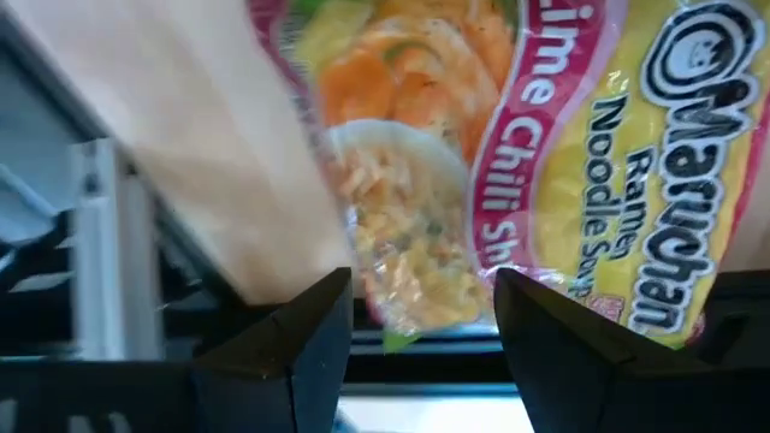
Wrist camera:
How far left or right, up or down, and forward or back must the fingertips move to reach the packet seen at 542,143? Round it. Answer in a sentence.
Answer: My fingers reach the packet seen at 542,143 once I move 3 cm to the right, 4 cm up and 0 cm back.
